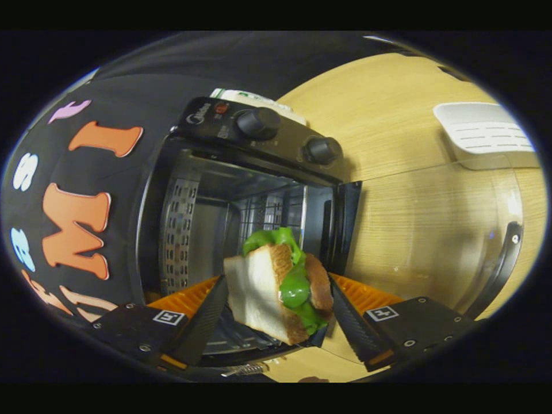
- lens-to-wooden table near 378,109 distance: 0.21 metres
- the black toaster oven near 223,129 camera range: 0.13 metres
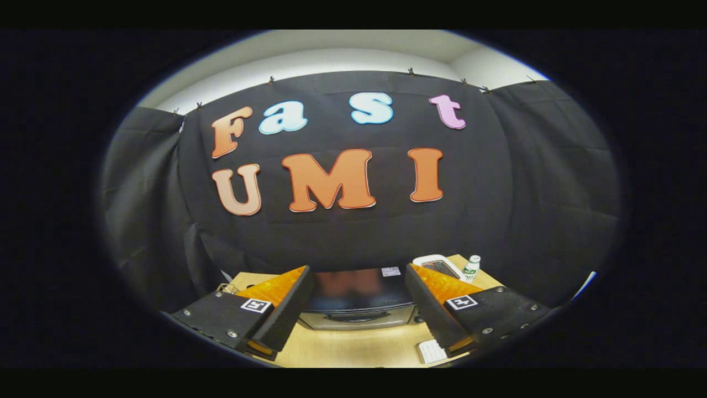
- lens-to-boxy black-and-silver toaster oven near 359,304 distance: 0.41 metres
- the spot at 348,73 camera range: 0.68 metres
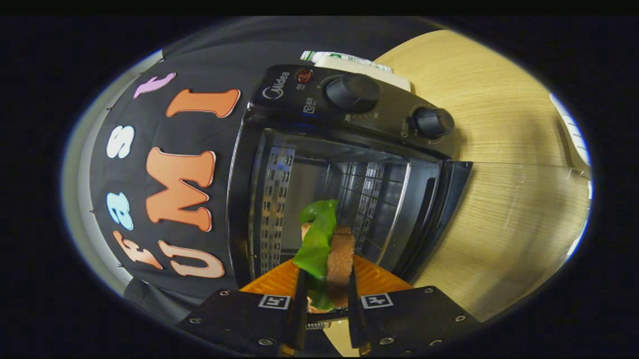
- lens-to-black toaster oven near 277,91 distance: 0.11 metres
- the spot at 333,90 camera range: 0.11 metres
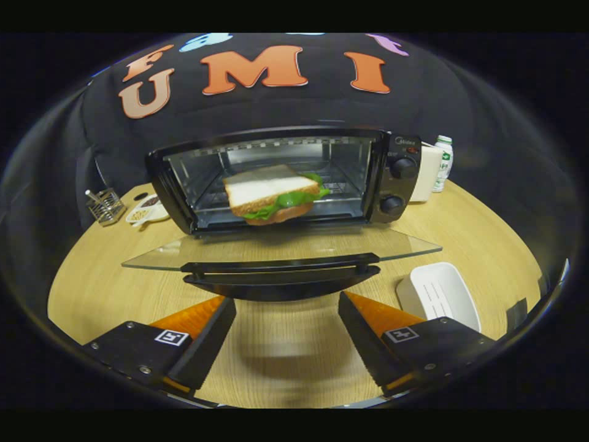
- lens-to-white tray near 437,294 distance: 0.20 metres
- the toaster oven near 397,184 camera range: 0.25 metres
